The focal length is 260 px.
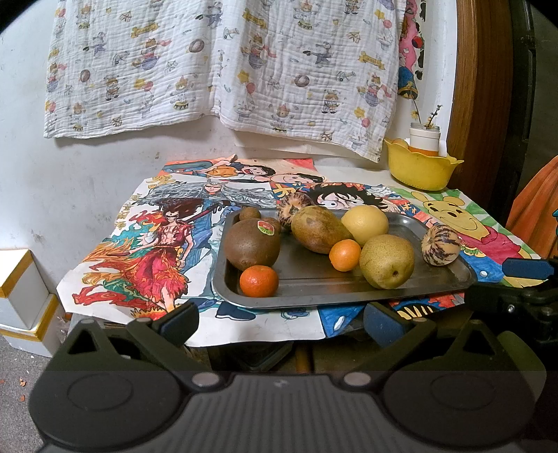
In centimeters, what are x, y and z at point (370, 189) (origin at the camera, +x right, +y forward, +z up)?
(19.4, 53.7, 11.3)

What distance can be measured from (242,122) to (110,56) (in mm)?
405

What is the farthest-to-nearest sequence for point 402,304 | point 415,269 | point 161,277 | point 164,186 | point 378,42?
1. point 378,42
2. point 164,186
3. point 415,269
4. point 161,277
5. point 402,304

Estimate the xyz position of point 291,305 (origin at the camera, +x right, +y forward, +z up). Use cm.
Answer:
(0.8, 21.0, -5.3)

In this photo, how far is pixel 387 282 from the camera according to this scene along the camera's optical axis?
0.22 m

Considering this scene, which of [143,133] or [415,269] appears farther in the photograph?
[143,133]

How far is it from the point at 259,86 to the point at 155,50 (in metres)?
0.28

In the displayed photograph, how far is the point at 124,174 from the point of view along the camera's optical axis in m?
0.59

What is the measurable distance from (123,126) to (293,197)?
19.77 inches

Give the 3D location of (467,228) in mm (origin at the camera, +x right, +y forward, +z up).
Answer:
(373, 422, 26)

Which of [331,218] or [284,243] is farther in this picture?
[284,243]

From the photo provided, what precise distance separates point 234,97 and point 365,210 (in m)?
0.38

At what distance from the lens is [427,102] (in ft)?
2.00

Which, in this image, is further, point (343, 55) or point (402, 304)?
point (343, 55)

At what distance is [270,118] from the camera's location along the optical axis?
1.827ft

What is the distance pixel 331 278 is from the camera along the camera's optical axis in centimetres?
26.9

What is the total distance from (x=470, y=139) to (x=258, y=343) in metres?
0.74

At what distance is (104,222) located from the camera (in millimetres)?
644

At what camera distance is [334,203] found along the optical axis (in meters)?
0.45

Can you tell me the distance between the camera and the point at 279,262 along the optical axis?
0.936ft

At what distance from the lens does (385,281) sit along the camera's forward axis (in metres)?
0.22

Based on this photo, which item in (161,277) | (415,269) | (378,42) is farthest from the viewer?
(378,42)

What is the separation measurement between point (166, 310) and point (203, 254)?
9.5 centimetres
